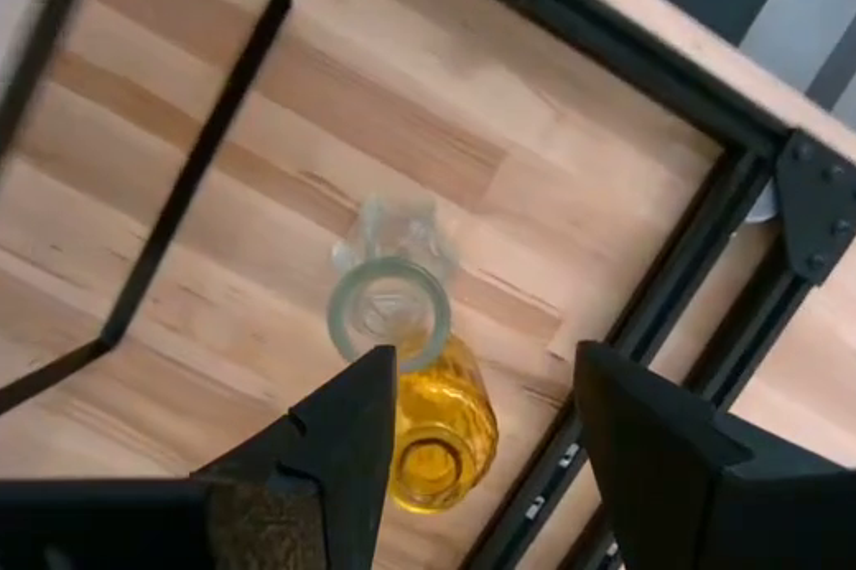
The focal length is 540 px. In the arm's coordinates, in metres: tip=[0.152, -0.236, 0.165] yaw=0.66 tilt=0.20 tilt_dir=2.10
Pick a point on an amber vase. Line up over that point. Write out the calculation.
Amber vase: at (435, 425)
Going straight down, the gripper lands at: (448, 255)
Error right in the picture ~ -0.009 m
Error up in the picture ~ -0.057 m
Picture right, in the arm's axes = (cos(yaw), sin(yaw)) = (cos(0.66), sin(0.66)) = (0.790, 0.613)
Picture up, in the arm's axes = (-sin(yaw), cos(yaw)) = (-0.613, 0.790)
Move = error right * picture right + error up * picture up = -0.009 * (0.790, 0.613) + (-0.057) * (-0.613, 0.790) = (0.028, -0.051) m
New position = tip + move = (0.152, -0.236) + (0.028, -0.051) = (0.180, -0.287) m
Distance to move = sqrt(0.028**2 + (-0.051)**2) = 0.058 m
Lined up before the move (within 0.02 m)? 0.058 >= 0.02, so no
